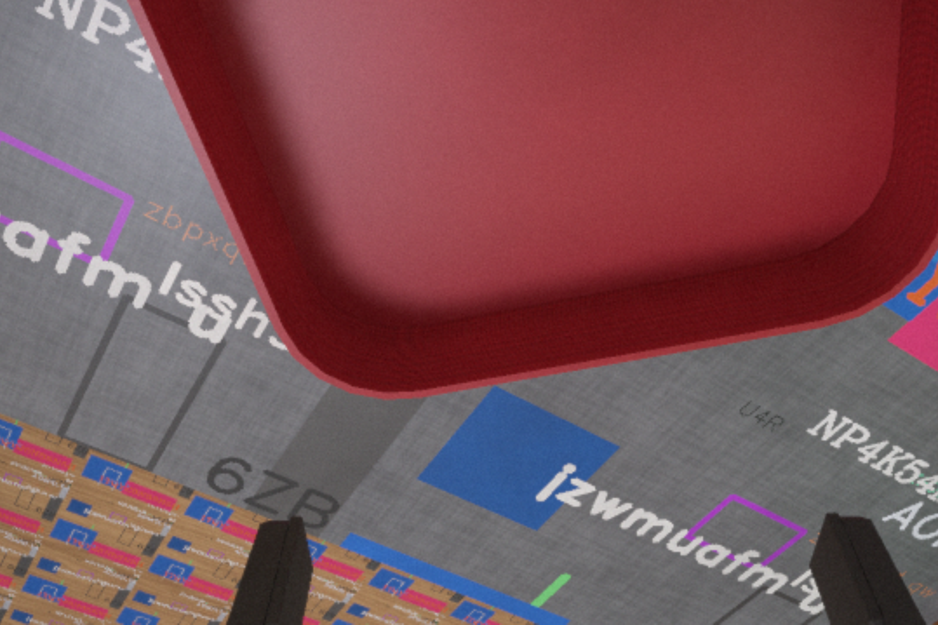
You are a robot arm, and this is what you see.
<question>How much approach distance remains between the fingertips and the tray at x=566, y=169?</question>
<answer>Roughly 14.6 cm</answer>
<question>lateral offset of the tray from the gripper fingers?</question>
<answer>Right by 1.2 cm</answer>
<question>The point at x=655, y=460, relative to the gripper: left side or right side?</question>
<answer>Right</answer>
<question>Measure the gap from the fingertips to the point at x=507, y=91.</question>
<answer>Roughly 14.8 cm</answer>
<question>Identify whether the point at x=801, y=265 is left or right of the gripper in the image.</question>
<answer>Right</answer>
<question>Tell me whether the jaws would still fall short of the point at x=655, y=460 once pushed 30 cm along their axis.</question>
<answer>No</answer>
